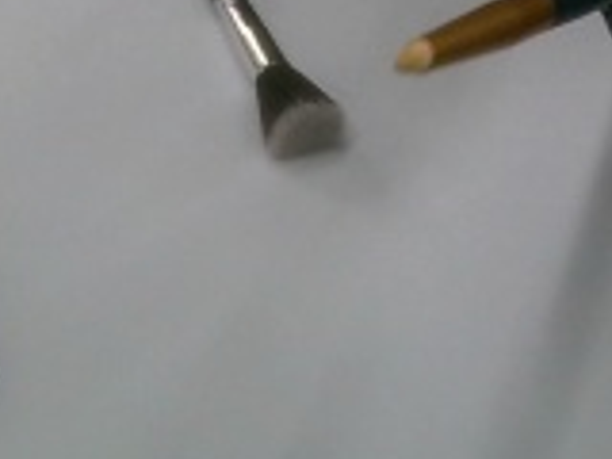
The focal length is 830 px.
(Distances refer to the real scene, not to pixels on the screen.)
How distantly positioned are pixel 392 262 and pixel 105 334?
8.2 cm

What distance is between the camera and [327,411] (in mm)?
208

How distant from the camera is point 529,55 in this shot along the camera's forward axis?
30.7 centimetres

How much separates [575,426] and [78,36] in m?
0.20

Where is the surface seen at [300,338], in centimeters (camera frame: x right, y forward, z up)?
(-0.2, 22.0, -2.8)

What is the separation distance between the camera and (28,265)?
22.5 cm

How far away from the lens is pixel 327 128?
25.8cm

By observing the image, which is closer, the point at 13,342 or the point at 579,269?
the point at 13,342

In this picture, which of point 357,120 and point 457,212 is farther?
point 357,120

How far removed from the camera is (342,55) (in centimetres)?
29.5

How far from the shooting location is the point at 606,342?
230 mm

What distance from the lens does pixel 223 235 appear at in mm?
238

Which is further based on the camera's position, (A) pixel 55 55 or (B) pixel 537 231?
(A) pixel 55 55

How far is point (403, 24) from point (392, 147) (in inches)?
2.61

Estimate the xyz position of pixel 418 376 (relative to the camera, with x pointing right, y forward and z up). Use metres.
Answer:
(0.029, 0.217, -0.038)

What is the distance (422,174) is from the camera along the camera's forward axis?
262 millimetres

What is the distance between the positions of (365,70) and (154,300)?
0.391ft

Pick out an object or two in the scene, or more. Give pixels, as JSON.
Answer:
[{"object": "pencil", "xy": [495, 21]}]
